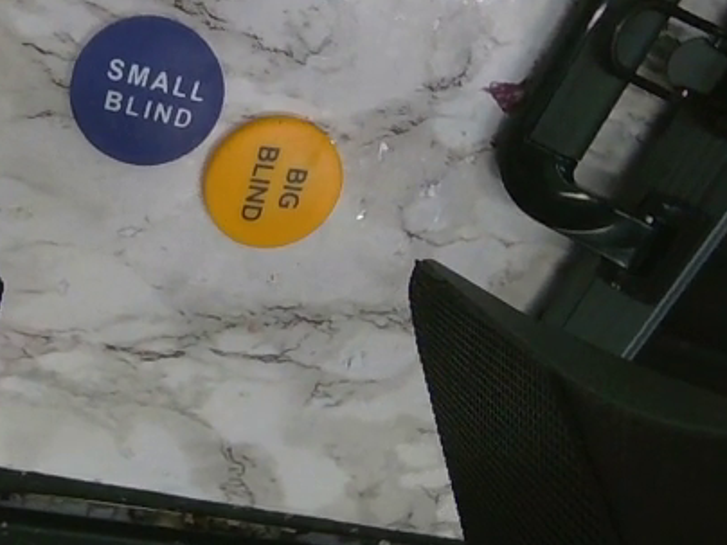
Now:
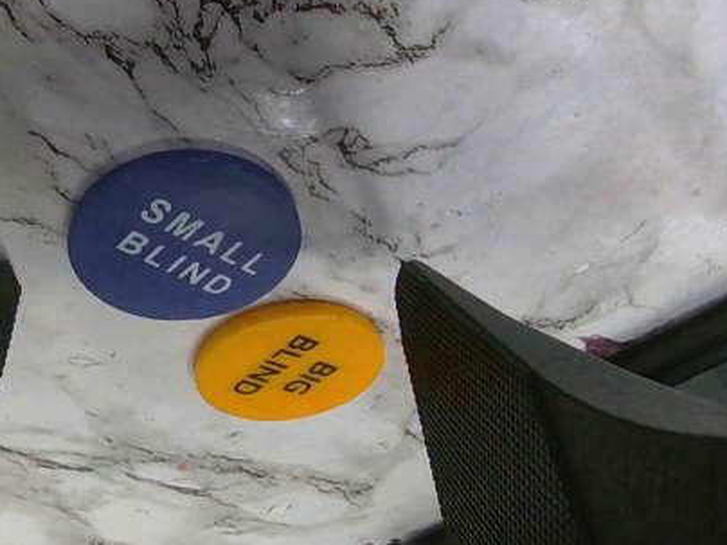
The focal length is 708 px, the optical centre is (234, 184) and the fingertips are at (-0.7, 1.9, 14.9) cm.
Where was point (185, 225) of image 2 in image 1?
[139, 74]
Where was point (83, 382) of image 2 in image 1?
[137, 253]
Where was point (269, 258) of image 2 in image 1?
[204, 83]
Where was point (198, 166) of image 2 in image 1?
[130, 30]
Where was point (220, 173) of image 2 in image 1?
[144, 31]
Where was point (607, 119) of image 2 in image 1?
out of view
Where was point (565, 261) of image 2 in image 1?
[419, 22]
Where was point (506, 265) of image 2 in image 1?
[378, 40]
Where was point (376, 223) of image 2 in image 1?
[266, 37]
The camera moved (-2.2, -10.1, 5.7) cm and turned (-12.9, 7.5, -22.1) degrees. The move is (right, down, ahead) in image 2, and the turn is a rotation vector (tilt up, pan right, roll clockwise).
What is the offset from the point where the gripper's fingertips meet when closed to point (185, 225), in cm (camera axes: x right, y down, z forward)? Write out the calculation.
Match in image 1: (139, 74)
Lens distortion: small
Without the rotation = (139, 74) rotated by (12.9, -7.5, 22.1) degrees = (120, -149)
Shift in y = -149 − 225 = -374 px
Pixels from centre = -149 − 184 = -333 px
Depth = (focal length × move down − pixels from centre × move ahead) ÷ shift = (708 × (-10.1) − (-333) × 5.7) ÷ (-374) = (-7150.8 − (-1898.1)) ÷ (-374) = -5252.7 ÷ (-374) = 14.0 cm
Right of the camera = (x − centre x) × depth ÷ focal length = (185 − 234) × 14.0 ÷ 708 = -1.0 cm
Down from the camera = (y − centre y) × depth ÷ focal length = (225 − 184) × 14.0 ÷ 708 = 0.8 cm
From the fingertips = (right, down, depth) − fingertips = (-1.0, 0.8, 14.0) − (-0.7, 1.9, 14.9) = (-0.3, -1.1, -0.9) cm
Is that point where the fingertips would close? maybe
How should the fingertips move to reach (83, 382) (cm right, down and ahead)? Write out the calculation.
Match in image 1: (137, 253)
Lens distortion: small
Without the rotation = (137, 253) rotated by (12.9, -7.5, 22.1) degrees = (52, 35)
Shift in y = 35 − 382 = -347 px
Pixels from centre = 35 − 184 = -149 px
Depth = (focal length × move down − pixels from centre × move ahead) ÷ shift = (708 × (-10.1) − (-149) × 5.7) ÷ (-347) = (-7150.8 − (-849.3)) ÷ (-347) = -6301.5 ÷ (-347) = 18.2 cm
Right of the camera = (x − centre x) × depth ÷ focal length = (83 − 234) × 18.2 ÷ 708 = -3.9 cm
Down from the camera = (y − centre y) × depth ÷ focal length = (382 − 184) × 18.2 ÷ 708 = 5.1 cm
From the fingertips = (right, down, depth) − fingertips = (-3.9, 5.1, 18.2) − (-0.7, 1.9, 14.9) = (-3.2, 3.2, 3.3) cm
Is that point where the fingertips would close? no
